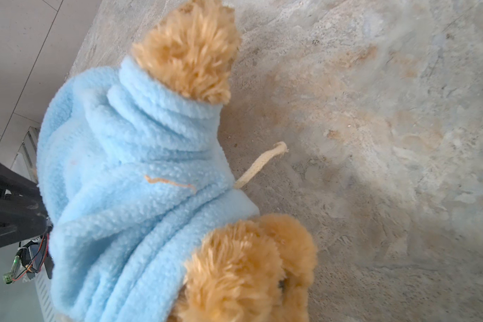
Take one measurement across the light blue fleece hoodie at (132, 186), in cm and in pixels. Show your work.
Actual size ≈ 8.9 cm
Edges: (52, 297), (195, 101)
Size in pixels = √((195 − 52)² + (297 − 101)²) = 243 px
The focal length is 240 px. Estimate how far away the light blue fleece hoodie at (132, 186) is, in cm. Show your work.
Depth = focal length × actual size ÷ size in pixels = 240 × 8.9 ÷ 243 = 8.8 cm
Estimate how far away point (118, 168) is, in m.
0.092
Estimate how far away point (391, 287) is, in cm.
14.5
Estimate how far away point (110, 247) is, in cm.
9.0
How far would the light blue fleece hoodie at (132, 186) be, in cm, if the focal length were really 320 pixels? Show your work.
Depth = focal length × actual size ÷ size in pixels = 320 × 8.9 ÷ 243 = 11.7 cm
